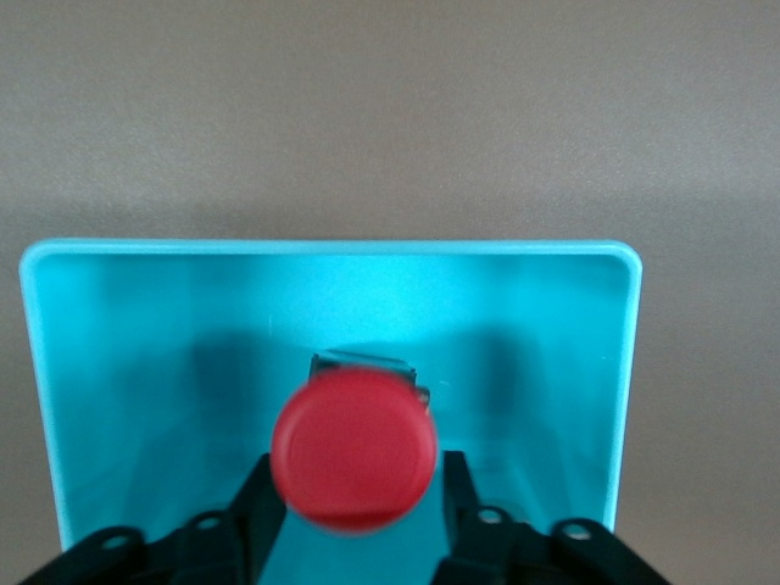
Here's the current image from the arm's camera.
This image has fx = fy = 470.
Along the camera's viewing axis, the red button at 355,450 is 0.121 meters out.
